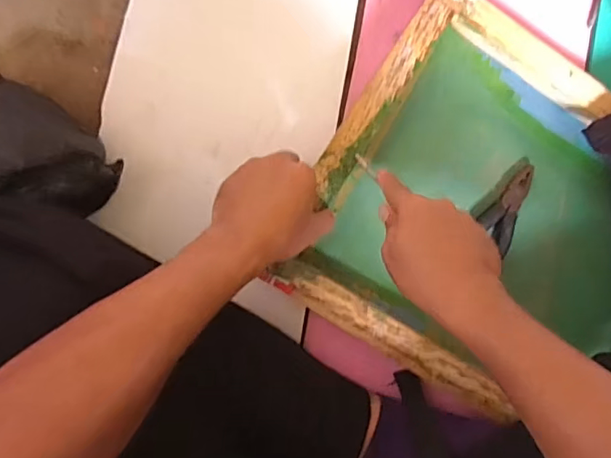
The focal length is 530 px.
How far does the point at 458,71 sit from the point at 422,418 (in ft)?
1.210

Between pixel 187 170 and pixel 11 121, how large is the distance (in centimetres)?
15.3

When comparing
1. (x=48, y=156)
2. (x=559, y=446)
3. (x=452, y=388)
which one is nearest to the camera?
(x=559, y=446)

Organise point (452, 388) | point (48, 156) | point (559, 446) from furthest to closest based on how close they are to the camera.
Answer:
point (452, 388) > point (48, 156) > point (559, 446)

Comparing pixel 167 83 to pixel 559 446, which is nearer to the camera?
pixel 559 446

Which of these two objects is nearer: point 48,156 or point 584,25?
point 48,156

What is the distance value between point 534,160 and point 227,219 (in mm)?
354

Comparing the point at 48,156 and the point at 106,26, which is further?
the point at 106,26

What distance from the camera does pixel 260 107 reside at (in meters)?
0.564

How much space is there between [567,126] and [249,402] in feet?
1.462

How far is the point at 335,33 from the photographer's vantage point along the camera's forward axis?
0.561 m

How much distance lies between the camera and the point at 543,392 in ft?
1.166

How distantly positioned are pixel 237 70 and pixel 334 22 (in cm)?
11.6

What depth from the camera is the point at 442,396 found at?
1.807 ft

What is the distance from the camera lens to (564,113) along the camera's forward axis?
567mm

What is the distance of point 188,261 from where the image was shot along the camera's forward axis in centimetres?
42.5

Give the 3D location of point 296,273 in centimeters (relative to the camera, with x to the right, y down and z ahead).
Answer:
(-0.5, 4.2, 54.4)

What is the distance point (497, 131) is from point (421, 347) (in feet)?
0.827

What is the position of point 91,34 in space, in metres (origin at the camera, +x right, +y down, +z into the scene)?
(-0.213, -0.201, 0.567)

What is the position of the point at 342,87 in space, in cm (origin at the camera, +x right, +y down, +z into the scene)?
(4.2, -15.4, 56.7)

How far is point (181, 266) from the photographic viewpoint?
1.377 ft

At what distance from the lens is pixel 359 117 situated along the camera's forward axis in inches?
21.21

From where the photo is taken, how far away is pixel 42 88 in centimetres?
56.6
